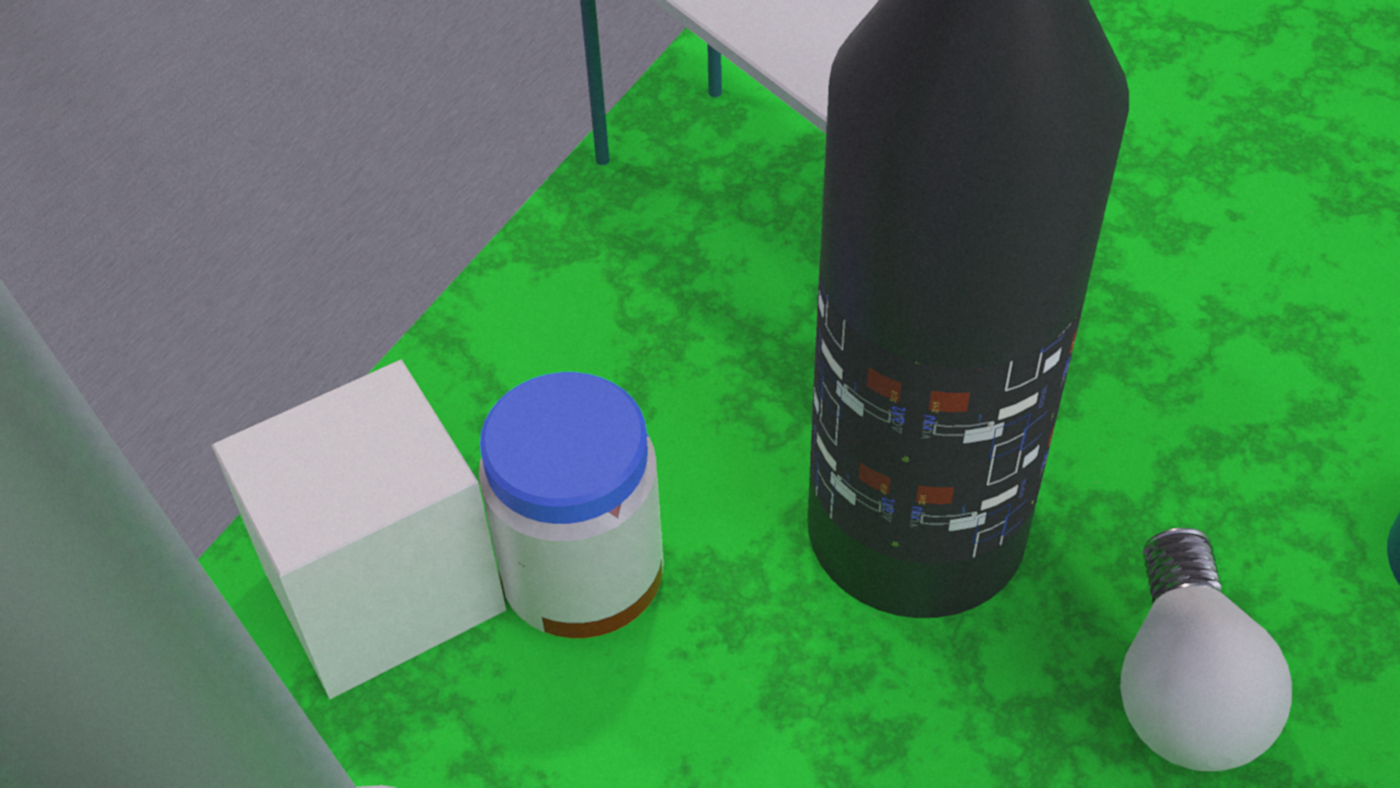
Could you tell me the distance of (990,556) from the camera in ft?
2.09

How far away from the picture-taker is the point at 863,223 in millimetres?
511

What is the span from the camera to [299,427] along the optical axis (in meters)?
0.61

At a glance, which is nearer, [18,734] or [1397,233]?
[18,734]

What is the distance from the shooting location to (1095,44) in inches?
18.86

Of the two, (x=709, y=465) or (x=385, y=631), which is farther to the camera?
(x=709, y=465)

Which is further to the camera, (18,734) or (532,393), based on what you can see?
(532,393)

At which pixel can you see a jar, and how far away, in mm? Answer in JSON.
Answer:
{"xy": [572, 504], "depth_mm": 587}

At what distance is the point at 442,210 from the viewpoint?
71.86 inches

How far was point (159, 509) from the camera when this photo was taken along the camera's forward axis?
0.28 meters

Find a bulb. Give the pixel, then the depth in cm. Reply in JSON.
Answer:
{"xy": [1201, 664], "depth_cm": 58.5}

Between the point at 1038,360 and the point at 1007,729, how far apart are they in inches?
6.26

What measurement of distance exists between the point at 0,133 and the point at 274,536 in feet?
4.95

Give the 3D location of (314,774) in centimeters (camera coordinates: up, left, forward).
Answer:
(-7.3, 7.4, 32.9)

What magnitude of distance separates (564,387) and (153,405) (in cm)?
116.3

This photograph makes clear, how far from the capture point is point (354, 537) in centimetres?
58.5

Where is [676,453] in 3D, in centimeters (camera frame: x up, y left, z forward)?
(-2.5, 1.0, 71.3)

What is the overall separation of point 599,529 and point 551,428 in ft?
0.13

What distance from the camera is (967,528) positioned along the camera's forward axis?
0.61m
